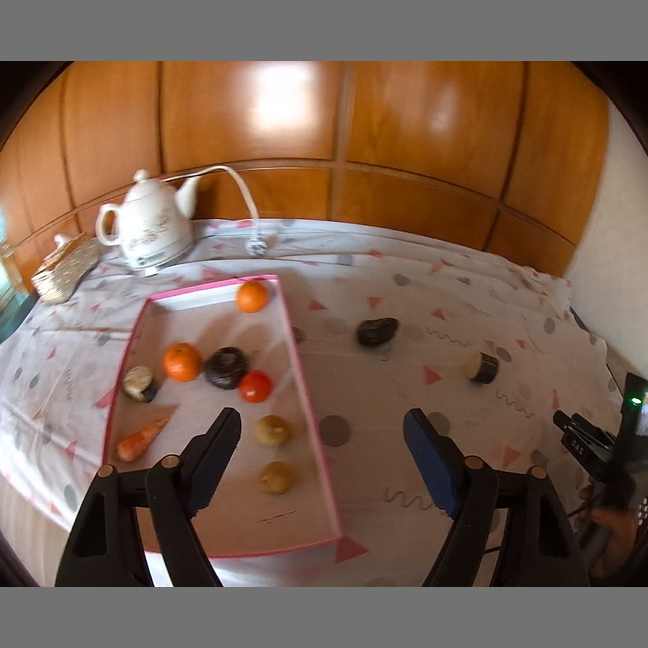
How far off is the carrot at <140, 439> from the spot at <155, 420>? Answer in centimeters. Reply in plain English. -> Roughly 3.2 cm in a straight line.
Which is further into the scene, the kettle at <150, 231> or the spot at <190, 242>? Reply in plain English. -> That would be the spot at <190, 242>.
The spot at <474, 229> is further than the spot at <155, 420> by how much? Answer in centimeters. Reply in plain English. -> Around 26.9 cm deeper.
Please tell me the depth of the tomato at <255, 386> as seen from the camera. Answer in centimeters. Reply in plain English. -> About 20.6 cm from the camera.
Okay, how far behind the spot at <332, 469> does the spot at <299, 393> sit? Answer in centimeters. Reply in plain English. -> It's 4.1 cm farther away.
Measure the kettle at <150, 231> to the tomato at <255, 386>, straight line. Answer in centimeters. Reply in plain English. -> That's roughly 35.0 cm.
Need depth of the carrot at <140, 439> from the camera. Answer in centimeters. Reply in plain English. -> Its depth is about 16.3 cm.
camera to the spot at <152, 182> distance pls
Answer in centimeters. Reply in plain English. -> About 29.8 cm from the camera.
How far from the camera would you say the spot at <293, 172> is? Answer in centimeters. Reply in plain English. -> 40.5 cm or so.
